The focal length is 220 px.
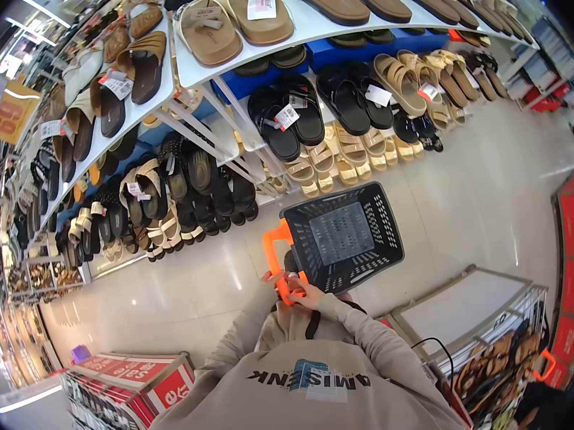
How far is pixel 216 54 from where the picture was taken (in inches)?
10.02

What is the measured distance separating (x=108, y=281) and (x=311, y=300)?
225.5cm

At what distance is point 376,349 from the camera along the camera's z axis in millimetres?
388

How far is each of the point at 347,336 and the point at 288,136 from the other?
533 mm

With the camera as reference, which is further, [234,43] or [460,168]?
[460,168]

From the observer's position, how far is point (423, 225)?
4.288 feet

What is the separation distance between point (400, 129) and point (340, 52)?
0.435 m

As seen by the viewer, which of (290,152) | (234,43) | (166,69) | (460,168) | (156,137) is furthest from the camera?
(460,168)

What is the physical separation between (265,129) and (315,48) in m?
0.289

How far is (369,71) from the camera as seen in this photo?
0.560m

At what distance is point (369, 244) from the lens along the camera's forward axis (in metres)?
1.278

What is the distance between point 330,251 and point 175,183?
997 mm

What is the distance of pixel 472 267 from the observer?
1.164m

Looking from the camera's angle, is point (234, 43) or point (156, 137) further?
point (156, 137)

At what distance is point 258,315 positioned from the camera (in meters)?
0.497

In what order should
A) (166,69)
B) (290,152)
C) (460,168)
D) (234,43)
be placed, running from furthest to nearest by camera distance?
(460,168), (290,152), (166,69), (234,43)

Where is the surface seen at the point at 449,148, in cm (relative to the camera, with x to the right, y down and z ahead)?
(109.9, -45.2, 115.4)

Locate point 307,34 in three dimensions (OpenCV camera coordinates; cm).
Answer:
(3.5, -28.7, 26.3)

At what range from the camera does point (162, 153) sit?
57.7 centimetres

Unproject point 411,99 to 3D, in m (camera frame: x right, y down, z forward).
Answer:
(0.358, -0.333, 0.502)

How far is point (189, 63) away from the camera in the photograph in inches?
11.18

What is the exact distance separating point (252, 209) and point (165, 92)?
101.7 centimetres

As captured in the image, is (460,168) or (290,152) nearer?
(290,152)
